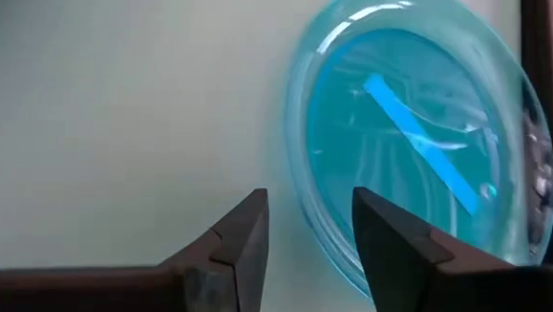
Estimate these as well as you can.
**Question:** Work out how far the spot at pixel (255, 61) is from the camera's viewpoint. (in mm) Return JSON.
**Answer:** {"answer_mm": 123}

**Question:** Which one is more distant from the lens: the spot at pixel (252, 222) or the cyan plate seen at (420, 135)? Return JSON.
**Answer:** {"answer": "cyan plate seen at (420, 135)"}

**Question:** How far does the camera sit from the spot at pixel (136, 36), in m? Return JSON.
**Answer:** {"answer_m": 0.108}

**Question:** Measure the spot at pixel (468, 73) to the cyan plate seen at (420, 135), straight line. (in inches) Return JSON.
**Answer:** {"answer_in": 2.0}

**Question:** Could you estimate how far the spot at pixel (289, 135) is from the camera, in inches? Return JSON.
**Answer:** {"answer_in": 4.9}

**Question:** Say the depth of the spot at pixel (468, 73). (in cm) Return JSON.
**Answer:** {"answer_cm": 16.6}

